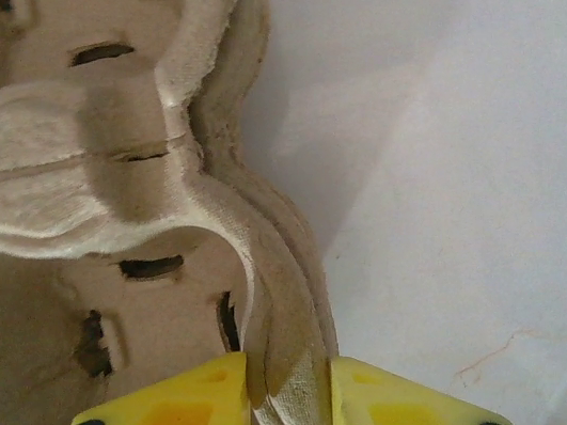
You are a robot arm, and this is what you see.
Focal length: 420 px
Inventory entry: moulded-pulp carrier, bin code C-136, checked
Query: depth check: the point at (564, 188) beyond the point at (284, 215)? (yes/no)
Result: Yes
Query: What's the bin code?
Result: The bin code is C-136.
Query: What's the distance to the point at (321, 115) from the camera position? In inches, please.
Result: Around 6.6 inches
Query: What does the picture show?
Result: Two yellow gripper fingers are at the rim of a brown moulded-pulp tray against a pale surface.
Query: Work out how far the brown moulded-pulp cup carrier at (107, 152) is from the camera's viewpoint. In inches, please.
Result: Around 3.5 inches
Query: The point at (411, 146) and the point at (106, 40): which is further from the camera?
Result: The point at (411, 146)
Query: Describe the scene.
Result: A brown moulded-pulp tray with curved edges and dark slots fills the left side of the view. Two yellow gripper fingers reach in from the bottom, on either side of the tray's rim. The rest of the view is a plain, pale surface with a faint brownish mark at the lower right.
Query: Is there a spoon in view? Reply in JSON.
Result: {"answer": "no"}
